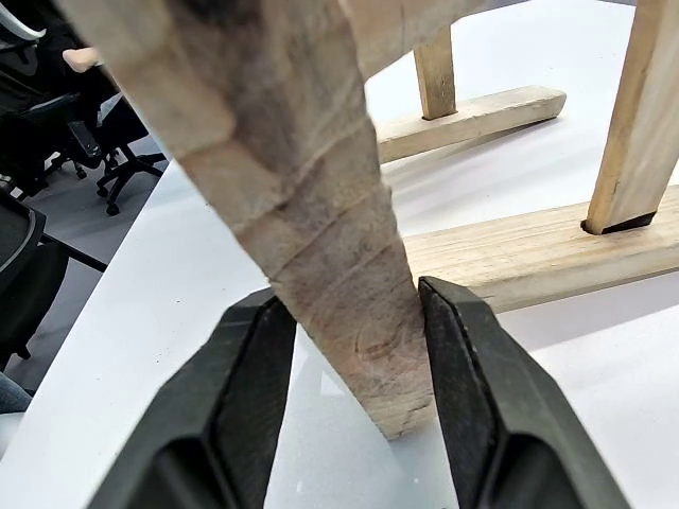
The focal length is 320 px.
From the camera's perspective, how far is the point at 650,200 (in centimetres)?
13.5

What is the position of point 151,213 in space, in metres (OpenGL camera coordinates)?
(-0.193, 0.054, -0.309)

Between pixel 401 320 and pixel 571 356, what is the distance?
0.285 ft

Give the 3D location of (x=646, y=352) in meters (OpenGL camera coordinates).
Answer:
(0.114, -0.032, -0.124)

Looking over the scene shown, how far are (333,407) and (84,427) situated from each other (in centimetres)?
12.9

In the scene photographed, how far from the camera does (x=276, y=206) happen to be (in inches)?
2.43

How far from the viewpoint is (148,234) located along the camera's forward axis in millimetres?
282

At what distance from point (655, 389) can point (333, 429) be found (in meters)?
0.12

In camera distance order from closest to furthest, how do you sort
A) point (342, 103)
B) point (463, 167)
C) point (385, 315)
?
point (342, 103) → point (385, 315) → point (463, 167)

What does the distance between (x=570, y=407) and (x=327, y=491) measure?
3.69 inches

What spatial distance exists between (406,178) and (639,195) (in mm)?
147

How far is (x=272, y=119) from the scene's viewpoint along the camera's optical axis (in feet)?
0.18

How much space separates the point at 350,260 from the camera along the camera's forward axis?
0.07 metres

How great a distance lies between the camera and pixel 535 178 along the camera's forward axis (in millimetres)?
215

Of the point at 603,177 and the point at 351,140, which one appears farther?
the point at 603,177

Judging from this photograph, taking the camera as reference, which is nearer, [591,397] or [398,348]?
[398,348]

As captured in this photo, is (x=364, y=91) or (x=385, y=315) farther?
(x=385, y=315)

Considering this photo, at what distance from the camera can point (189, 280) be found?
0.732 ft

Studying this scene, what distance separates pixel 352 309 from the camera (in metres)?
0.08

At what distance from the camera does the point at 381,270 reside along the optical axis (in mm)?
77

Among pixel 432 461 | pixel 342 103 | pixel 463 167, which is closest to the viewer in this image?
pixel 342 103

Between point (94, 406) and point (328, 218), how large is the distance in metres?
0.18

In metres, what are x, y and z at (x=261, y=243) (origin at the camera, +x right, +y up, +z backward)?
(-0.018, 0.005, -0.064)
